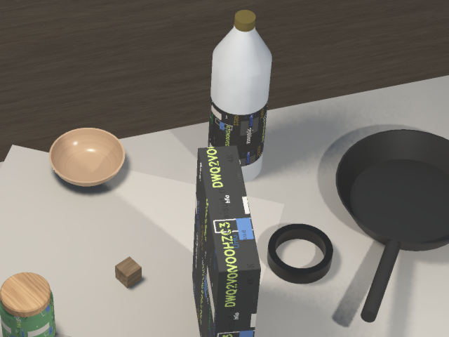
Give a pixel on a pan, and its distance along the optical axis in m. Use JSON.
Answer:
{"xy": [396, 197], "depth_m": 2.174}

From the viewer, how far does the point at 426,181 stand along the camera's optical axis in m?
2.20

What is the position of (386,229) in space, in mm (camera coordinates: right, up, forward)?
(249, -95, 2128)

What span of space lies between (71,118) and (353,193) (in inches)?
53.86

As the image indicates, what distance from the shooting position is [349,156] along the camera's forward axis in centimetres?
218.2

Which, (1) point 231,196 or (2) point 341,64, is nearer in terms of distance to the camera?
(1) point 231,196

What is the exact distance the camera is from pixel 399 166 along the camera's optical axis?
2.22m

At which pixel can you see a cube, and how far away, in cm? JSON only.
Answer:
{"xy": [128, 272], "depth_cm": 202.0}

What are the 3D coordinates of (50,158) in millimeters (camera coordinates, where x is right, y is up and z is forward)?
(-272, 16, 2156)

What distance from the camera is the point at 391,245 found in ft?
6.73

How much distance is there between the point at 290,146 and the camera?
224.5 centimetres

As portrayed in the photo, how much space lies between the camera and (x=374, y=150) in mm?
2214

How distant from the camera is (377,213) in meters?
2.15

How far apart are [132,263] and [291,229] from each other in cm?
25.0

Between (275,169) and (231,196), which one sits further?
(275,169)

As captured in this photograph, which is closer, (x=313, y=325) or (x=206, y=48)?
(x=313, y=325)

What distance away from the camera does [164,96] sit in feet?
11.38

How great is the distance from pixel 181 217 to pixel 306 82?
1454 millimetres

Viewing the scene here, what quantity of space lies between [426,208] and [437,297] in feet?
0.56
